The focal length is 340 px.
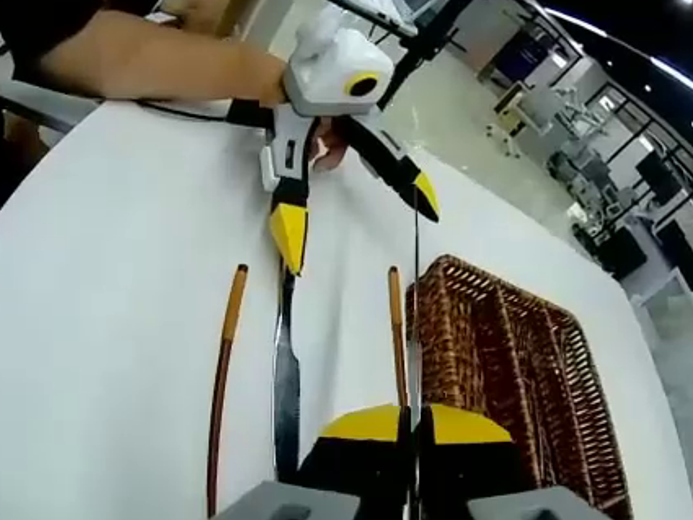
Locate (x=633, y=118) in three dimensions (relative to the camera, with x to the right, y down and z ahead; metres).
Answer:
(4.209, -2.184, 3.472)

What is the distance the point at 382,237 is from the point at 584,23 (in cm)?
571.0

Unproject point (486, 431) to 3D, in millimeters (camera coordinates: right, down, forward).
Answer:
(38, 50, 84)

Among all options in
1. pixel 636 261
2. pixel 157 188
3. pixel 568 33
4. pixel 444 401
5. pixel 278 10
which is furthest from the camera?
pixel 568 33

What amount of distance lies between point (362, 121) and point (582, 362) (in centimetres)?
38.9

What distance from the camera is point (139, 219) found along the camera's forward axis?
23.6 centimetres

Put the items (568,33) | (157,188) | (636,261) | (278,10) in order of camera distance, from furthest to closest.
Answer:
(568,33)
(636,261)
(278,10)
(157,188)

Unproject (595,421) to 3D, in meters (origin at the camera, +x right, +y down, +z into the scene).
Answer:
(0.285, 0.200, 0.294)

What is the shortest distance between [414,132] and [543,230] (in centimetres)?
216.7

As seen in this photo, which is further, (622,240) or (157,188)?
(622,240)

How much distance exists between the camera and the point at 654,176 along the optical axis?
8.235ft

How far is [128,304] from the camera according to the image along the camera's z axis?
19.8 cm

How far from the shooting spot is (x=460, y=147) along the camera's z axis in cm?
287.0

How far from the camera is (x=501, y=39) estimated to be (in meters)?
4.127

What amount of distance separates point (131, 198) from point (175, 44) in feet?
0.552

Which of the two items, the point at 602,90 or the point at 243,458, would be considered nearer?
the point at 243,458

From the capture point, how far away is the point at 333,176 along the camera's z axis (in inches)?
15.35

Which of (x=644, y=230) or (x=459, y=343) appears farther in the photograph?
(x=644, y=230)

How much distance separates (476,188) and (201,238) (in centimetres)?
48.9

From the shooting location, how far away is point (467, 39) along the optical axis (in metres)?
4.276

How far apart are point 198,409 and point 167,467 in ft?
0.146

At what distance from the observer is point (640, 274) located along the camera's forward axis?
286.5 centimetres

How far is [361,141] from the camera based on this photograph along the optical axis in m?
0.304
